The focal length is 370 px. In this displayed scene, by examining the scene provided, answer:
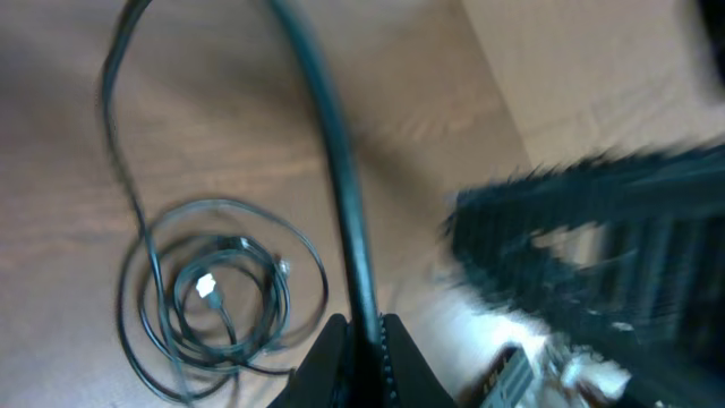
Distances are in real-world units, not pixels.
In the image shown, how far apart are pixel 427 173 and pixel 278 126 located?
0.268m

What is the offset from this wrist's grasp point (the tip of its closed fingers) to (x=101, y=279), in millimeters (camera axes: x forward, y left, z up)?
(207, 217, -28)

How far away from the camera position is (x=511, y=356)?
60.3 cm

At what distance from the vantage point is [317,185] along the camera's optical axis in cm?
46.5

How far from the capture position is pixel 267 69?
0.462 m

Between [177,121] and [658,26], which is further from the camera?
[658,26]

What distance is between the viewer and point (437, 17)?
769 mm

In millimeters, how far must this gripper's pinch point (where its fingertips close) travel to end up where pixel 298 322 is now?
328

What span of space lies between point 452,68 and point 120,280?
680 mm

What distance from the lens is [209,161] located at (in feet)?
1.261

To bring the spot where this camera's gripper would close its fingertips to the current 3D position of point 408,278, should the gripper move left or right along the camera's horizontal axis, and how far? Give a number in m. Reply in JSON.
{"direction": "right", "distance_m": 0.062}

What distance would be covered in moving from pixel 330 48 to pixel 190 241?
13.71 inches

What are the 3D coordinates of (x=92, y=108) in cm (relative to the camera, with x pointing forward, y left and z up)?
(33.0, 24.7, 8.7)

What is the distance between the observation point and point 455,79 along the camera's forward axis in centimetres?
75.0

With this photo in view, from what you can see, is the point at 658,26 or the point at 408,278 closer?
the point at 408,278

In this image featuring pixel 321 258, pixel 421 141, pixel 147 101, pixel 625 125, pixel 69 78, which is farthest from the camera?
pixel 625 125

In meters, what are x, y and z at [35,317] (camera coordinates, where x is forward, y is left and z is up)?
(0.271, 0.245, -0.085)

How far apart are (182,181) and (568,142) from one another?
0.769 metres

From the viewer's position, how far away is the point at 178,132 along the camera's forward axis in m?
0.373

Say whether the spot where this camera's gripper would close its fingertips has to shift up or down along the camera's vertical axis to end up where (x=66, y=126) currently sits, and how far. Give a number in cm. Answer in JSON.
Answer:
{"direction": "up", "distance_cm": 10.1}

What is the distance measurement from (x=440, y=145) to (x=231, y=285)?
17.09 inches

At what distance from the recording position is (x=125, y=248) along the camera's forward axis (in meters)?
0.318

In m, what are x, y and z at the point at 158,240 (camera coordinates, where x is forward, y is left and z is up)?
(0.336, 0.190, -0.034)

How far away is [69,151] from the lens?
31.0cm

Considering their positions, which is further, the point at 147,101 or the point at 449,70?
the point at 449,70

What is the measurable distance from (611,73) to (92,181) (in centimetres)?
84.8

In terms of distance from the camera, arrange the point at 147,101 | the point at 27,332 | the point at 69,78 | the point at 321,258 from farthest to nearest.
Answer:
the point at 321,258 > the point at 147,101 > the point at 69,78 > the point at 27,332
